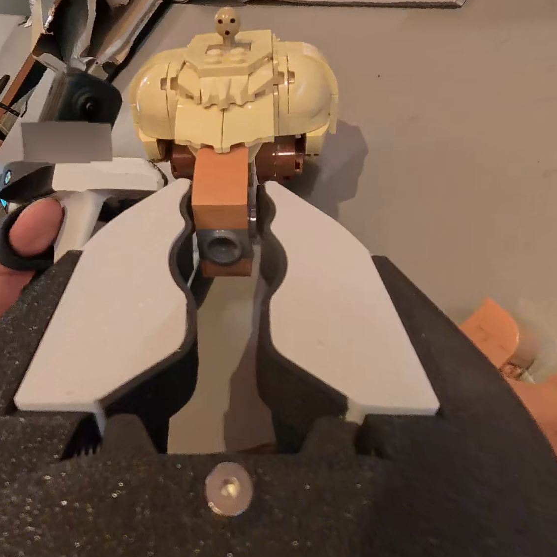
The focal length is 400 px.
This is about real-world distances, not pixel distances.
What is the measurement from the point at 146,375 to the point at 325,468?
3.1 cm

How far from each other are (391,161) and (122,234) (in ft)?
0.405

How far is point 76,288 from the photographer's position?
3.16 inches

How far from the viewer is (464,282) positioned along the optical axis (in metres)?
0.144

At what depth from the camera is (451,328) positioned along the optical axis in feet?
0.276

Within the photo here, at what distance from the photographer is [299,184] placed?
0.655 ft

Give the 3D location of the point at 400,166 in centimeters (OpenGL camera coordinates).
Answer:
(5.1, 4.9, -17.0)

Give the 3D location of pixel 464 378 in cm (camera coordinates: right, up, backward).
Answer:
(3.1, -1.6, -7.6)

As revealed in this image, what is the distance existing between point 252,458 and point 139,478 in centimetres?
1.5

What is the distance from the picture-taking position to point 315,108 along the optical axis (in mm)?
133

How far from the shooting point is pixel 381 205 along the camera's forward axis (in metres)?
0.170

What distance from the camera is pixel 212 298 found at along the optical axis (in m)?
0.213

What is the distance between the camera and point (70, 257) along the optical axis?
0.284 feet

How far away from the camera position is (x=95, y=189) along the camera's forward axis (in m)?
0.148

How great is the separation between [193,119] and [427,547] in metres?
0.112

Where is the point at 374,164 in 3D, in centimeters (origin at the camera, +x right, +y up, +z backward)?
(4.2, 5.2, -17.7)
